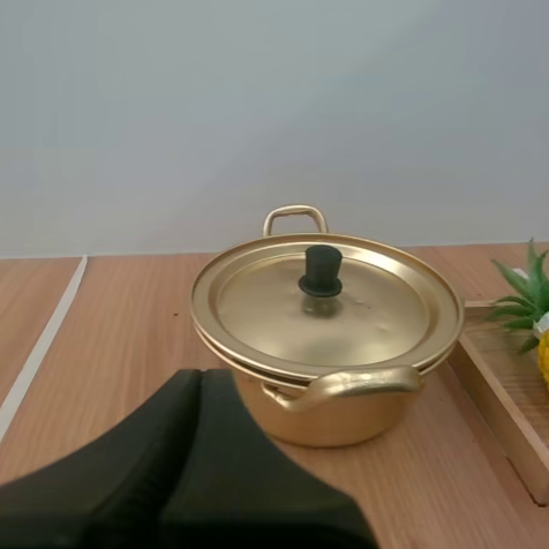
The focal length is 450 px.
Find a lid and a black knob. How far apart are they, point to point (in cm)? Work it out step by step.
Lid: at (351, 305), depth ~ 27.1 cm
Black knob: at (320, 283), depth ~ 27.8 cm
Difference in the image plane ~ 2.2 cm
Depth difference = 27.8 - 27.1 = 0.7 cm
Distance = sqrt(difference in the image plane**2 + depth difference**2) = sqrt(2.2**2 + 0.7**2) = 2.3 cm
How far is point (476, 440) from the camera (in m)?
0.28
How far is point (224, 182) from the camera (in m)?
0.46
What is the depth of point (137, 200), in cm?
46.5
